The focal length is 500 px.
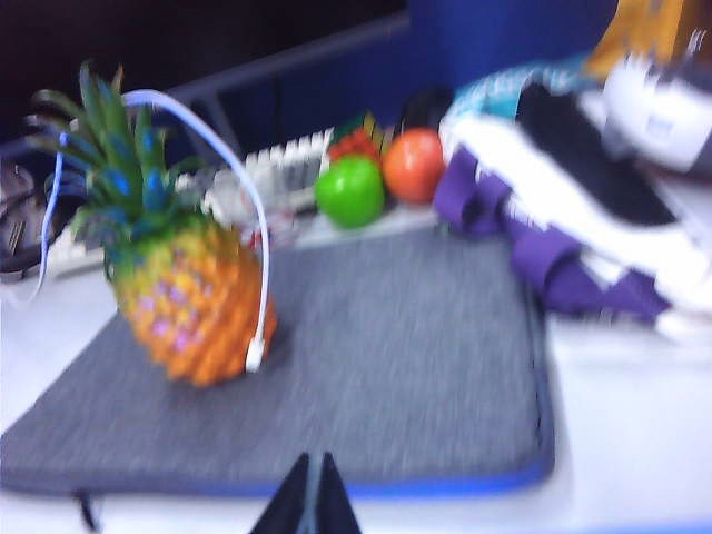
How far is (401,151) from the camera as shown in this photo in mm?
546

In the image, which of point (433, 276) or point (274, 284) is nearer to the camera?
point (433, 276)

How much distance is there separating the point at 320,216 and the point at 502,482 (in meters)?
0.439

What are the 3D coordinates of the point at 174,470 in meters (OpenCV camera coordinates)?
(-0.117, 0.128, 0.317)

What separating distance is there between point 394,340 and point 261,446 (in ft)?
0.366

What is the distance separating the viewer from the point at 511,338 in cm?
31.9

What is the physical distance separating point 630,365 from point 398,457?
15.0cm

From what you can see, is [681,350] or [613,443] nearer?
[613,443]

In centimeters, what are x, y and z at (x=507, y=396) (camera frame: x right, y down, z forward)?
(8.1, 7.3, 28.1)

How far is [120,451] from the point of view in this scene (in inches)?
13.65

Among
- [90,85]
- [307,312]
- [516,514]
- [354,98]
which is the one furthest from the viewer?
[354,98]

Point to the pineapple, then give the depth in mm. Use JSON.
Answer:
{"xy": [190, 289], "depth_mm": 343}

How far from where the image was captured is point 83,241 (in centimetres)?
71.5

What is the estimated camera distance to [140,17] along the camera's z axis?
562 millimetres

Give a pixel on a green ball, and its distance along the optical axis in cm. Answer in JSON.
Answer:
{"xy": [350, 189], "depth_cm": 54.6}

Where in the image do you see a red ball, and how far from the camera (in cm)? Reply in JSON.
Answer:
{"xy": [414, 166], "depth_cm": 53.8}

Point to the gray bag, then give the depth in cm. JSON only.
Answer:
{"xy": [401, 356], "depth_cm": 34.0}

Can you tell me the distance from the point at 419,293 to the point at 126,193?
22.0 cm

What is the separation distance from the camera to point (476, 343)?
32.6 centimetres

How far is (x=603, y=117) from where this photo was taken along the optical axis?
45.6cm

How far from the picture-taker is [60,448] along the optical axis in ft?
1.201
